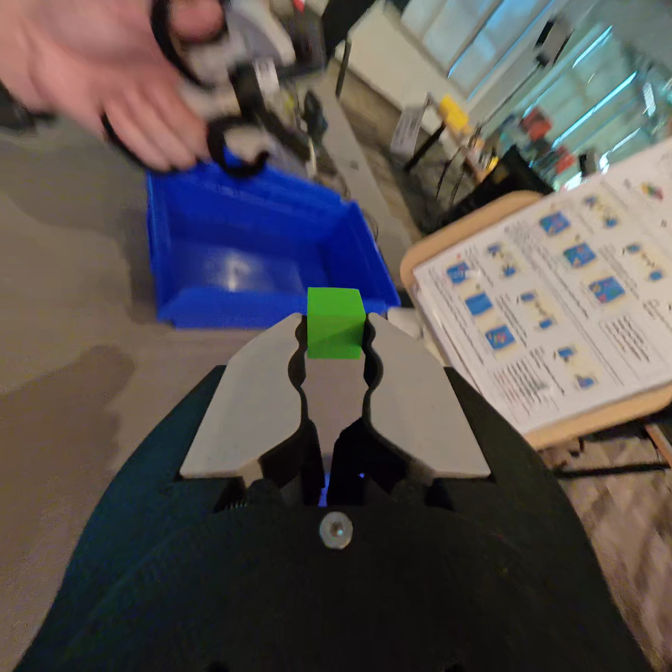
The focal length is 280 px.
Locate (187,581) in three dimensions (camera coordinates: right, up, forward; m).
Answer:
(-0.023, -0.038, 0.044)

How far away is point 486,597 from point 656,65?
21.215 ft

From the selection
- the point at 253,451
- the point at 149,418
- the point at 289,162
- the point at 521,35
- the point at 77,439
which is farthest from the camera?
the point at 521,35

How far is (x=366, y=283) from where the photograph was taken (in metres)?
0.452

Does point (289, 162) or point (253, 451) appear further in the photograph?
point (289, 162)

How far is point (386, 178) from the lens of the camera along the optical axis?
3.083 meters

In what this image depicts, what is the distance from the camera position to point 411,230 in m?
2.769

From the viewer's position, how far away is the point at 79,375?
0.811 feet

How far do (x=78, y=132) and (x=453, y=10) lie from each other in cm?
607.2

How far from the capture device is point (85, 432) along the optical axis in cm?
23.2

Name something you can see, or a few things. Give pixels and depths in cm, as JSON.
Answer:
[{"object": "open blue bin", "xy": [247, 203], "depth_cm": 41.2}, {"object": "printed sheet", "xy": [545, 298], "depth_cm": 39.4}, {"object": "grey table", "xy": [65, 291], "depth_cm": 27.0}, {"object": "wooden board", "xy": [474, 222], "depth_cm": 44.3}]

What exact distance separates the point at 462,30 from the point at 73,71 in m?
6.402

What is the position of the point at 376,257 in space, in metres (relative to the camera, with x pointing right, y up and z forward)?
(0.063, 0.122, 0.441)

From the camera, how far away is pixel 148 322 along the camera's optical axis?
29.9cm

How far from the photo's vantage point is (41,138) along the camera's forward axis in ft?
1.071

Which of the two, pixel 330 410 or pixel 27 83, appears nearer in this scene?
pixel 27 83

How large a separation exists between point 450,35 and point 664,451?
19.317 ft

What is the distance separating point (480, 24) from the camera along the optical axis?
427.7 centimetres
